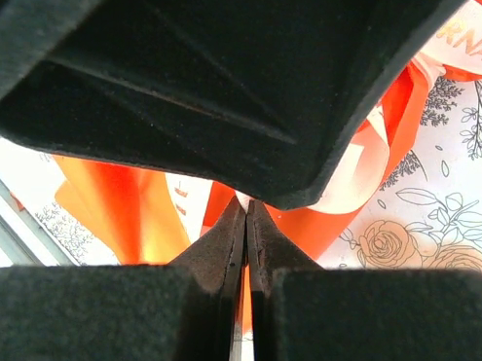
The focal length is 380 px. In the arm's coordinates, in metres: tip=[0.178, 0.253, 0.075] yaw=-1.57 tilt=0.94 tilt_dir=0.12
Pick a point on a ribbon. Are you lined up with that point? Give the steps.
Ribbon: pixel (293, 225)
Spot straight below the gripper: (268, 198)
Gap right in the image ~ 0.017 m
Gap up in the image ~ -0.008 m
Image right, in the arm's axes = (cos(yaw), sin(yaw)) = (cos(-1.57), sin(-1.57)) = (0.001, -1.000)
Image up, in the arm's axes = (-sin(yaw), cos(yaw)) = (1.000, 0.001)
Move = gap right * image right + gap up * image up = 0.017 * (0.001, -1.000) + (-0.008) * (1.000, 0.001) = (-0.008, -0.017) m
Goal = tip + move = (0.178, 0.253) + (-0.008, -0.017) = (0.170, 0.236) m
Distance to move = sqrt((-0.008)**2 + (-0.017)**2) = 0.019 m
Lined up (within 0.02 m)? 0.019 < 0.02, so yes
